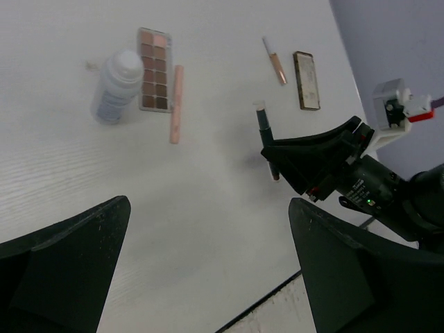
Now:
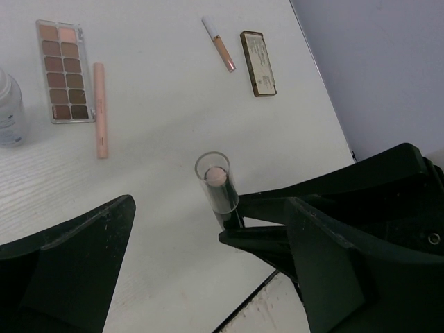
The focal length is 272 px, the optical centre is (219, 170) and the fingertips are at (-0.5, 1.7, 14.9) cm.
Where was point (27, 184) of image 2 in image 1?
[116, 155]
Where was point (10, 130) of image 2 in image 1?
[122, 108]
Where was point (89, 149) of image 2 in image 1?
[164, 134]
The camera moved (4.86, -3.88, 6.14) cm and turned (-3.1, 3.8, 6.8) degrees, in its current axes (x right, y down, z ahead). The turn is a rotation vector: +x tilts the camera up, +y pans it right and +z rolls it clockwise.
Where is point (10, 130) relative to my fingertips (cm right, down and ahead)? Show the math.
Same point in image 1: (122, 108)
Lens distortion: small
With the camera's turn undone = (122, 108) rotated by (3.1, -3.8, -6.8) degrees = (92, 104)
Shift in x = 92 − 10 = 82 px
Pixels from centre = 92 − 219 = -127 px
Depth = (focal length × move right − pixels from centre × move ahead) ÷ shift = (272 × 4.86 − (-127) × 6.14) ÷ 82 = (1321.92 − (-779.78)) ÷ 82 = 2101.7 ÷ 82 = 25.6 cm
Right of the camera ≈ -20.0 cm
Down from the camera ≈ -3.9 cm
Offset = (right, down, depth) − fingertips = (-20.0, -3.9, 25.6) − (-0.5, 1.7, 14.9) = (-19.5, -5.6, 10.7) cm
Between the fingers? no
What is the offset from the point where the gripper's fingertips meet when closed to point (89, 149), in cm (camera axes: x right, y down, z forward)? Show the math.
Same point in image 1: (164, 134)
Lens distortion: small
With the camera's turn undone = (164, 134) rotated by (3.1, -3.8, -6.8) degrees = (140, 126)
Shift in x = 140 − 89 = 51 px
Pixels from centre = 140 − 219 = -79 px
Depth = (focal length × move right − pixels from centre × move ahead) ÷ shift = (272 × 4.86 − (-79) × 6.14) ÷ 51 = (1321.92 − (-485.06)) ÷ 51 = 1806.98 ÷ 51 = 35.4 cm
Right of the camera ≈ -17.1 cm
Down from the camera ≈ -2.8 cm
Offset = (right, down, depth) − fingertips = (-17.1, -2.8, 35.4) − (-0.5, 1.7, 14.9) = (-16.6, -4.5, 20.5) cm
Between the fingers? no
